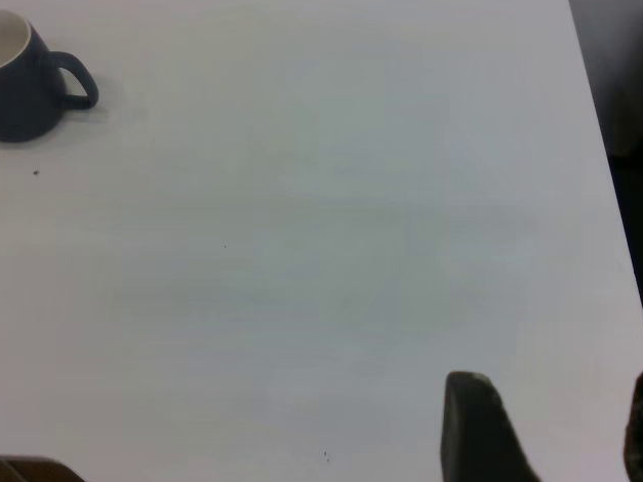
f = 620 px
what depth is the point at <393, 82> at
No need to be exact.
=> The depth is 63 cm.
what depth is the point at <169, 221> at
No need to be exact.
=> The depth is 55 cm.
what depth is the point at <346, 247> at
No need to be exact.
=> The depth is 54 cm.
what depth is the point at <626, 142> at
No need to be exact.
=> The depth is 97 cm.
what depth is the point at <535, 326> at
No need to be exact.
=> The depth is 51 cm.
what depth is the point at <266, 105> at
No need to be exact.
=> The depth is 61 cm.
